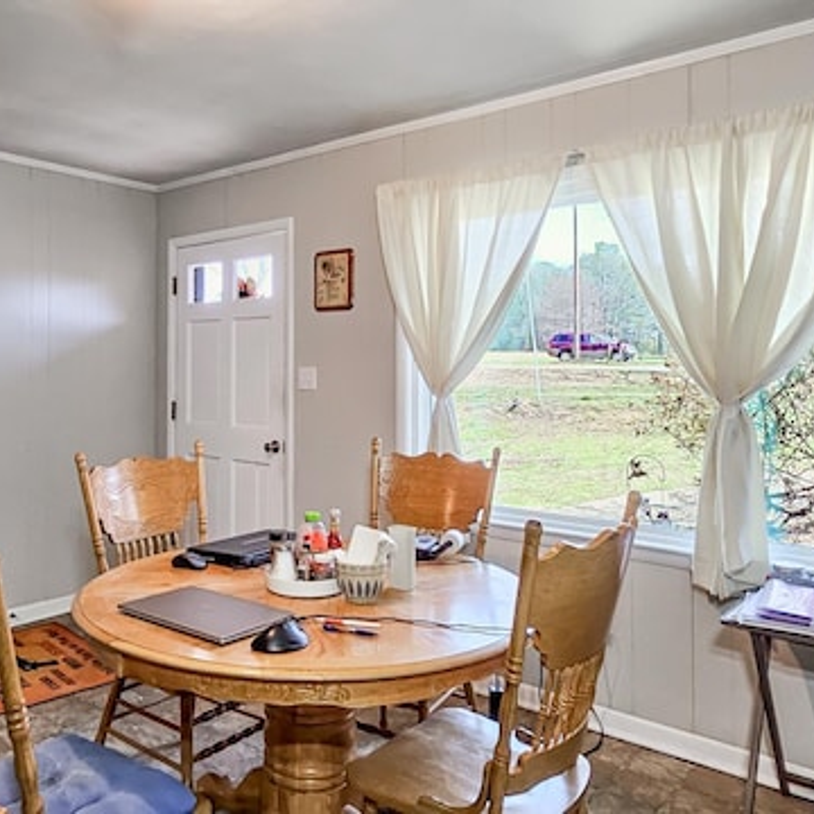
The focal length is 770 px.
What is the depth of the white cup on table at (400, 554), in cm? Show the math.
Endpoints: (402, 525), (402, 591)
True size ~ 17.1 cm
Size in the image = 591 - 525 = 66 px
Distance from the camera = focal length * true size / size in the image = 770 * 17.1 / 66 = 199.5 cm
